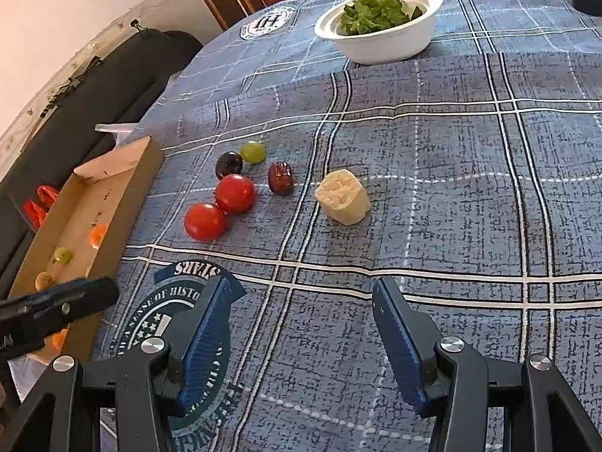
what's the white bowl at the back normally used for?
Holding or serving food
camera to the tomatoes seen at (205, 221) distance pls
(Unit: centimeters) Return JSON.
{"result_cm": 24.5}
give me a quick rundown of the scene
A table covered with a blue plaid cloth has a small group of food pieces on it, including two red tomato-like items, a green and a dark olive-like item, a dark red oval one and a pale chunk. A brown open box with more small pieces sits on the left, and a white bowl of green leaves is at the back. Black gripper fingers are visible at the bottom of the frame.
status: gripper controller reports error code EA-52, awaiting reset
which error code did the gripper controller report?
EA-52
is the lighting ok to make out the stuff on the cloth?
Yes, bright enough to see clearly
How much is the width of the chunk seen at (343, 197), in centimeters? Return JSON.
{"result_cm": 2.9}
